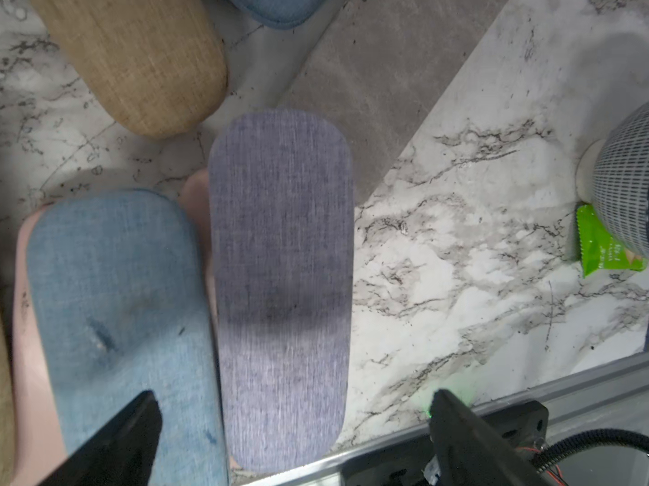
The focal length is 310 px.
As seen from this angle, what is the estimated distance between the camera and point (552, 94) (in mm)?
238

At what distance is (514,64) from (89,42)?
0.827 ft

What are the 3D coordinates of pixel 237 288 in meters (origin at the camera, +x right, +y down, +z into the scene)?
(-0.036, 0.018, 0.124)

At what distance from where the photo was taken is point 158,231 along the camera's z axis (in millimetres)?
120

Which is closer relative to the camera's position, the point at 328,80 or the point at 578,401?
the point at 328,80

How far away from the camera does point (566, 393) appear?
1.057 feet

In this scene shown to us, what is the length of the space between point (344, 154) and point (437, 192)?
118 millimetres

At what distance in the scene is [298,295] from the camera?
129 millimetres

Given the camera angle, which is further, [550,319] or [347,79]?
[550,319]

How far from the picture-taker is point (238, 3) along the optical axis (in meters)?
0.147

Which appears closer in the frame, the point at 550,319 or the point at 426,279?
the point at 426,279

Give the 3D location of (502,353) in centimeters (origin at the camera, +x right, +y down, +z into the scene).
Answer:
(15.3, 8.9, 28.0)

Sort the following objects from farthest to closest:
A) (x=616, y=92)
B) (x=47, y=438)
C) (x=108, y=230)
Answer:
(x=616, y=92), (x=47, y=438), (x=108, y=230)

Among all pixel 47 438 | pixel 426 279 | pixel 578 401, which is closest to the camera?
pixel 47 438

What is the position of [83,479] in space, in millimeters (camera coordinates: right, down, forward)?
(-51, 46, 60)

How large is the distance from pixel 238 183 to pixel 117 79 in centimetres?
6.6

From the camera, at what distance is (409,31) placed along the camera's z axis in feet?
0.511

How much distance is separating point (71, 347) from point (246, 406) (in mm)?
75

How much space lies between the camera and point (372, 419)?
0.247 meters

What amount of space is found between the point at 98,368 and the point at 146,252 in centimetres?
4.7

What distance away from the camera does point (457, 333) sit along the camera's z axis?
0.847ft

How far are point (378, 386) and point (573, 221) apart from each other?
0.678 ft

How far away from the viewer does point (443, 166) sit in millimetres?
220
